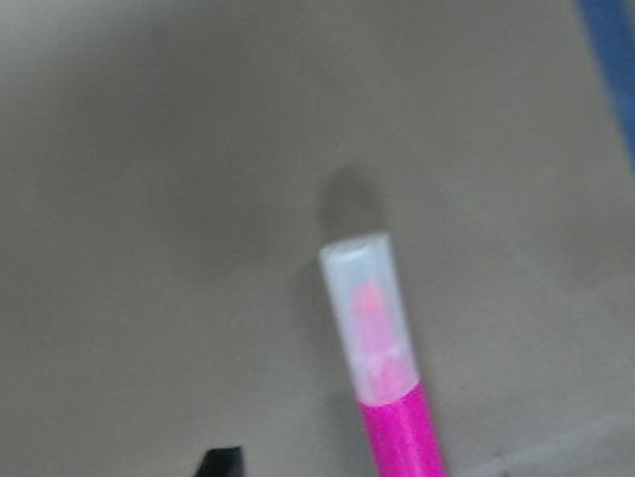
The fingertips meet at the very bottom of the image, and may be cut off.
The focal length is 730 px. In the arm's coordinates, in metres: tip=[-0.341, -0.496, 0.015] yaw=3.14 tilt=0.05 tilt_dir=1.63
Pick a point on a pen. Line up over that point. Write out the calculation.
Pen: pixel (393, 422)
Going straight down, the gripper lands at: (439, 422)
Offset right in the image ~ -0.012 m
Offset up in the image ~ 0.004 m
Image right, in the arm's axes = (cos(yaw), sin(yaw)) = (cos(3.14), sin(3.14)) = (-1.000, 0.002)
Image up, in the arm's axes = (-sin(yaw), cos(yaw)) = (-0.002, -1.000)
Move = offset right * image right + offset up * image up = -0.012 * (-1.000, 0.002) + 0.004 * (-0.002, -1.000) = (0.012, -0.004) m
Target = tip + move = (-0.341, -0.496) + (0.012, -0.004) = (-0.329, -0.500) m
Length of the move = sqrt(0.012**2 + (-0.004)**2) = 0.013 m
Lined up already (within 0.02 m)? 0.013 < 0.02, so yes
